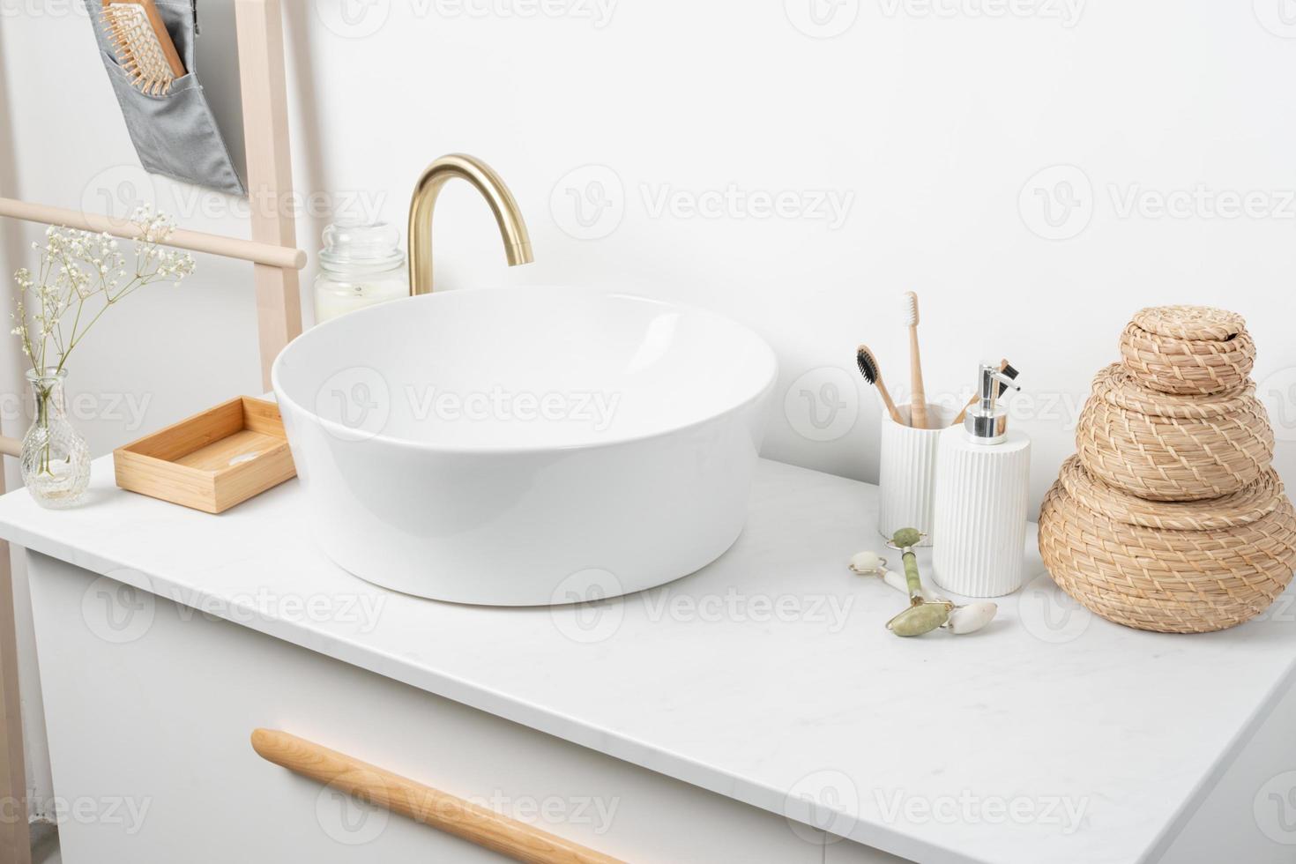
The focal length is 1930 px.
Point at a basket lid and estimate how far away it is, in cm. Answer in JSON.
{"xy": [1173, 510], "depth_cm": 145.0}
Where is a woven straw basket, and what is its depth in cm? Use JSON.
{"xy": [1172, 439], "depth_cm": 143.8}
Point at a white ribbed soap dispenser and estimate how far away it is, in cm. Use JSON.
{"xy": [981, 497], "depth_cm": 151.9}
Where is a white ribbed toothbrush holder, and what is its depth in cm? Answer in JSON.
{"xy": [909, 473], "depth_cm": 161.8}
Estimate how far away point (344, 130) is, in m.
2.051
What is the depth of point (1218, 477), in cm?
144.1
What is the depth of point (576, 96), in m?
1.861
